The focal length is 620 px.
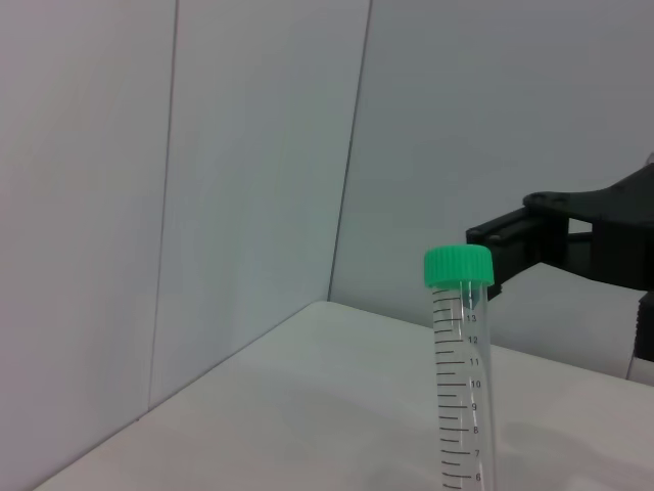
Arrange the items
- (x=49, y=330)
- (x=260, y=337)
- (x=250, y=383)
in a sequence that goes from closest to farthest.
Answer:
(x=49, y=330)
(x=250, y=383)
(x=260, y=337)

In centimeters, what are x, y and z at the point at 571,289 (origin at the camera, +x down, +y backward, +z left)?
(5.0, -74.7, -29.9)

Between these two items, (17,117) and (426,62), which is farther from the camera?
(426,62)

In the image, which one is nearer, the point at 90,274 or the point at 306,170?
the point at 90,274

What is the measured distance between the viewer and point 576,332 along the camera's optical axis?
75.4 cm

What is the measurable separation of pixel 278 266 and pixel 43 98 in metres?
0.37

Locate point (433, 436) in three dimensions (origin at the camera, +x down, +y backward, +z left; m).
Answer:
(0.164, -0.545, -0.099)

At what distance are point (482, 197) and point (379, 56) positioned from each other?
0.22 m

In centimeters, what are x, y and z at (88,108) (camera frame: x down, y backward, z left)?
(-8.5, -38.3, 14.1)

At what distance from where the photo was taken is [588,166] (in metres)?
0.71

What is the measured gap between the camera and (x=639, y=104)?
2.245 feet

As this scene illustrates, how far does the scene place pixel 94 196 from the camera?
1.331ft

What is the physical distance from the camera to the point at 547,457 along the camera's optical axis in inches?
21.16

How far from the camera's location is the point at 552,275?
752 mm

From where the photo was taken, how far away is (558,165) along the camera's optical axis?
2.384ft

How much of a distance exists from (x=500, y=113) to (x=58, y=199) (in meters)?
0.53

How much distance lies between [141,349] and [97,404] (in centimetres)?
5.3

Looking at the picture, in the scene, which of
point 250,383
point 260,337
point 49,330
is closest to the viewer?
point 49,330

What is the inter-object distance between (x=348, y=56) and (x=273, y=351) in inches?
13.93

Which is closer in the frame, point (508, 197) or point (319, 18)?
point (319, 18)

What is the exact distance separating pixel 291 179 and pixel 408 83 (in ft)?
0.71

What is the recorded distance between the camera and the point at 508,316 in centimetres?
78.1

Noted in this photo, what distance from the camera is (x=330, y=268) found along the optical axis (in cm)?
85.0
